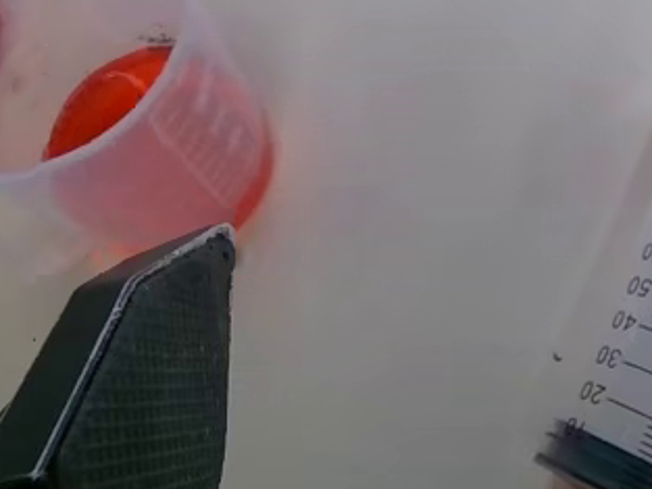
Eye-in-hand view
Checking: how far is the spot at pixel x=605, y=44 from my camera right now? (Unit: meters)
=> 0.237m
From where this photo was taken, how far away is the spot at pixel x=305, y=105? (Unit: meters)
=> 0.243m
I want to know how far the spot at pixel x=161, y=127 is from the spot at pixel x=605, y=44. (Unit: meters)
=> 0.135m
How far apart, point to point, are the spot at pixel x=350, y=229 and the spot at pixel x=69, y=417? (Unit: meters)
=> 0.167m
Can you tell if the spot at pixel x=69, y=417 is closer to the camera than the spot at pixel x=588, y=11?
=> yes
